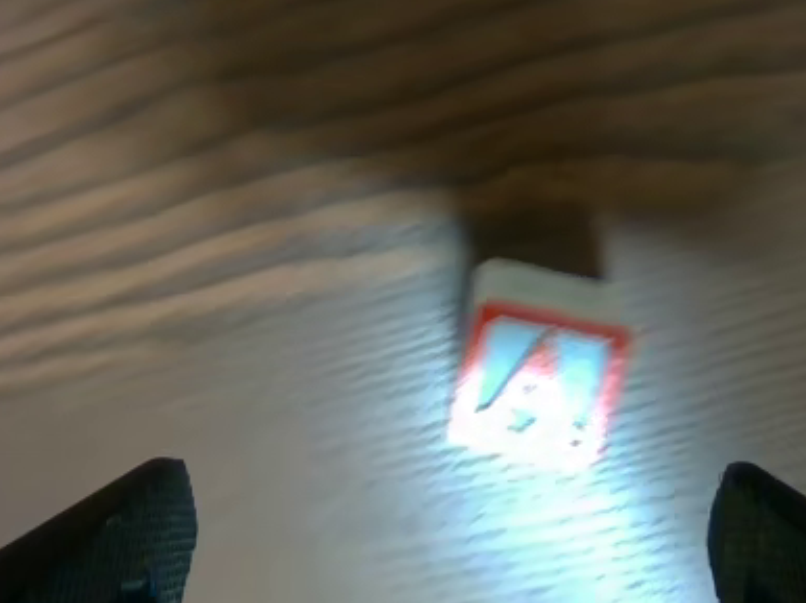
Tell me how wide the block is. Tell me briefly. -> Somewhere near 3.0 cm.
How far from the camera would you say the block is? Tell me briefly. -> About 12.8 cm from the camera.
